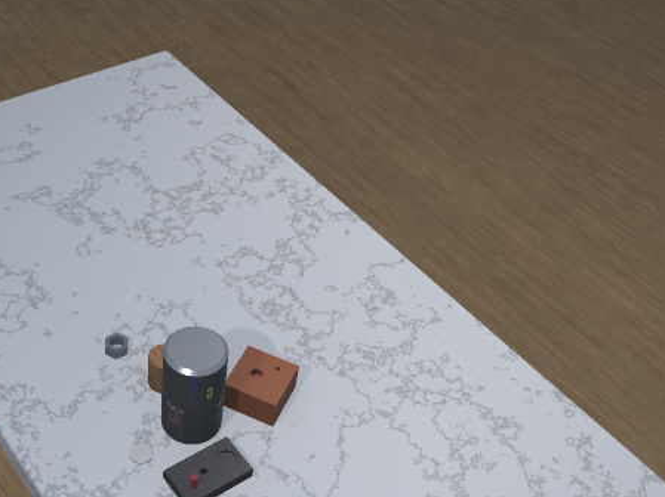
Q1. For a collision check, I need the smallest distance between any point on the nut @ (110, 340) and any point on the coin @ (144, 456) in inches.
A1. 4.8

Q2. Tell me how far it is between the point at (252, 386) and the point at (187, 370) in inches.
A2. 4.8

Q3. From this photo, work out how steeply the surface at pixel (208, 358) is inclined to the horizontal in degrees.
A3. 1

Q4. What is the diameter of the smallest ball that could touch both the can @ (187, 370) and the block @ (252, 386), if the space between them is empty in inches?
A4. 0.3

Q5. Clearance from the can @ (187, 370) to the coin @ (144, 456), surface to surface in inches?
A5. 0.9

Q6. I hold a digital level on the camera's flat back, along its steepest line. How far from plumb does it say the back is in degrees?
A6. 42

